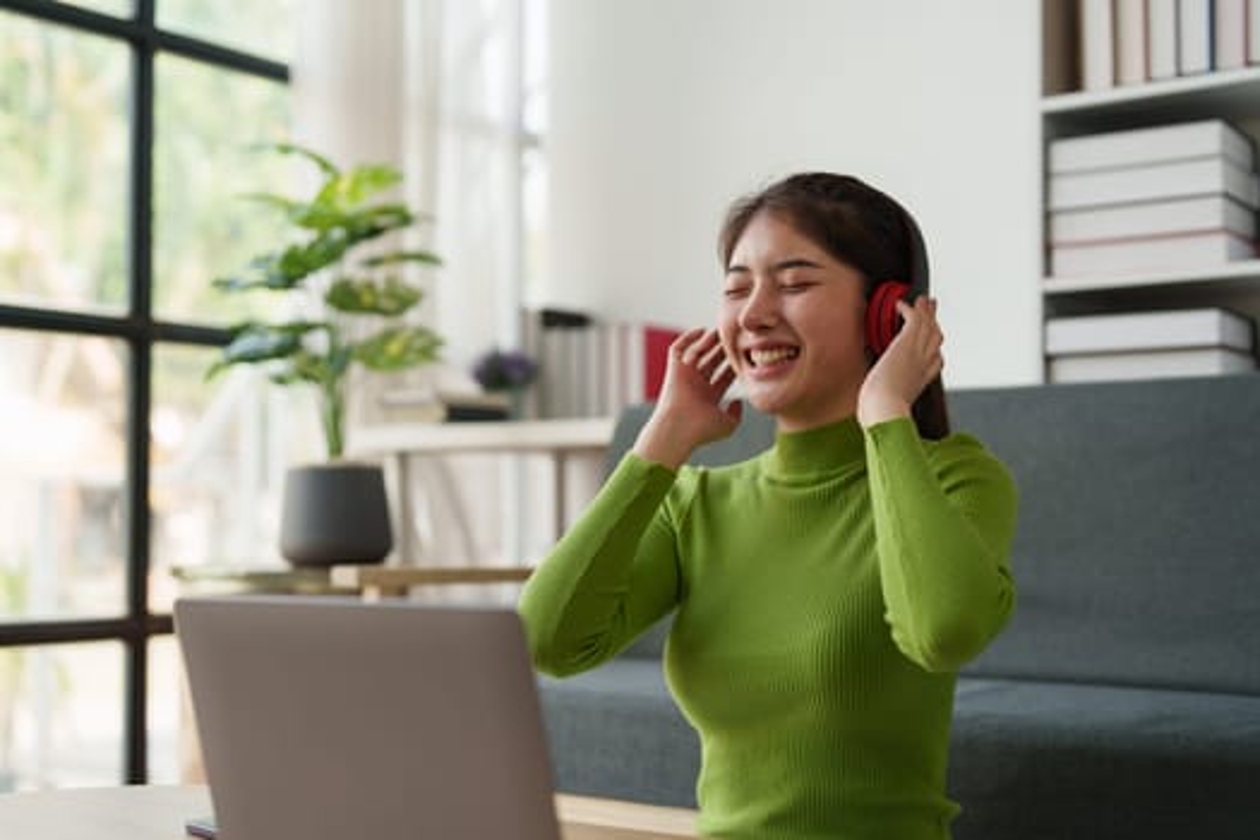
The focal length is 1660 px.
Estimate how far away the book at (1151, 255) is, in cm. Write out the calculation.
Edges: (1049, 265), (1253, 248)
True span: about 38.3 cm
Span in the image = sqrt((1253 - 1049)^2 + (265 - 248)^2) = 205 px
Depth = focal length * true span / span in the image = 1660 * 38.3 / 205 = 310.1 cm
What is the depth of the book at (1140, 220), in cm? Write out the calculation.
Edges: (1049, 224), (1254, 216)
True span: about 38.5 cm
Span in the image = sqrt((1254 - 1049)^2 + (224 - 216)^2) = 205 px
Depth = focal length * true span / span in the image = 1660 * 38.5 / 205 = 311.8 cm
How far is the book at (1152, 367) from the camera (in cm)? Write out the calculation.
Edges: (1048, 371), (1254, 360)
True span: about 38.6 cm
Span in the image = sqrt((1254 - 1048)^2 + (371 - 360)^2) = 206 px
Depth = focal length * true span / span in the image = 1660 * 38.6 / 206 = 311.0 cm
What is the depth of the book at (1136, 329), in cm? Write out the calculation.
Edges: (1044, 335), (1252, 329)
True span: about 38.6 cm
Span in the image = sqrt((1252 - 1044)^2 + (335 - 329)^2) = 208 px
Depth = focal length * true span / span in the image = 1660 * 38.6 / 208 = 308.1 cm
